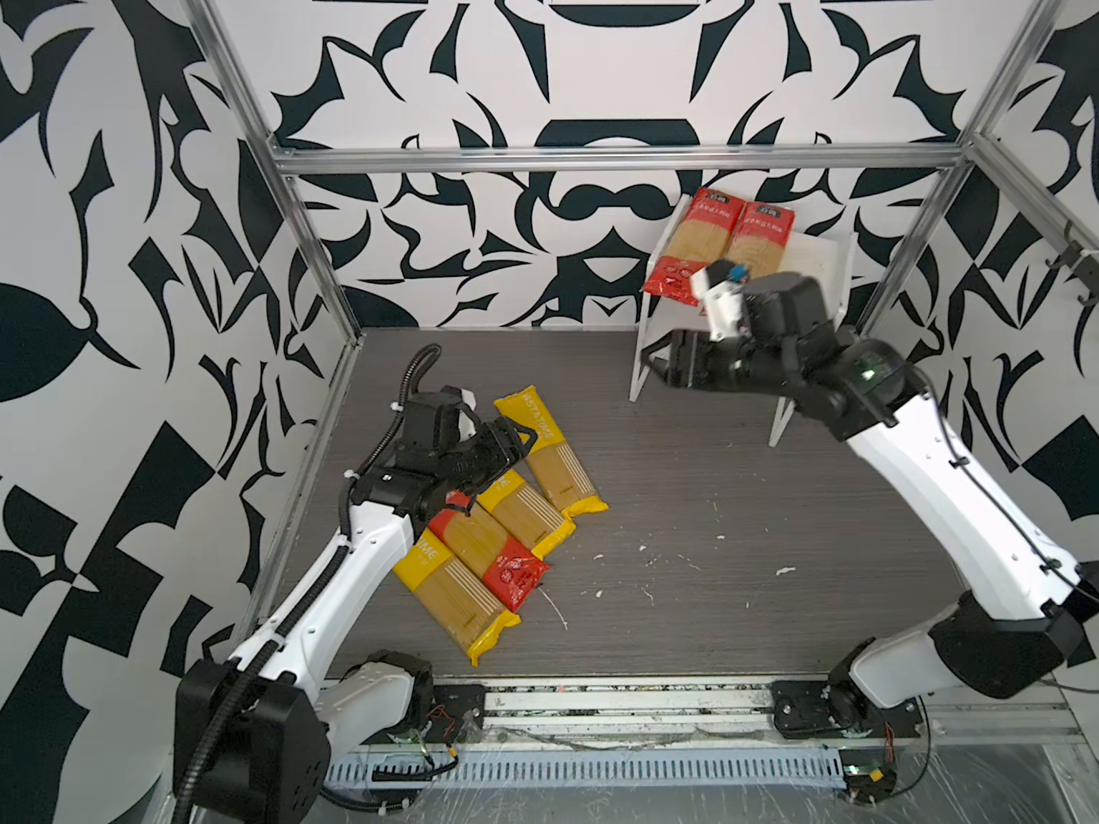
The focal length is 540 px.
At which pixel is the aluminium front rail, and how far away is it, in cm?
(734, 712), 76.6 cm
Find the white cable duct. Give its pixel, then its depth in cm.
(594, 768), 71.9 cm
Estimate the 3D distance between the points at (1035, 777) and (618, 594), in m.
0.586
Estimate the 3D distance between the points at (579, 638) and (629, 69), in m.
0.894
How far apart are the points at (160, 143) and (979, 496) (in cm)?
101.7
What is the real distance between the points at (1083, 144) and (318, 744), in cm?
114.0
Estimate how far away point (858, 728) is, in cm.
67.4
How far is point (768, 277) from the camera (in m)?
0.512
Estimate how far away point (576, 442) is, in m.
1.048
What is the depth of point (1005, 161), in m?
0.858
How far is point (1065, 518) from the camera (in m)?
0.758
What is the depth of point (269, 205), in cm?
99.9
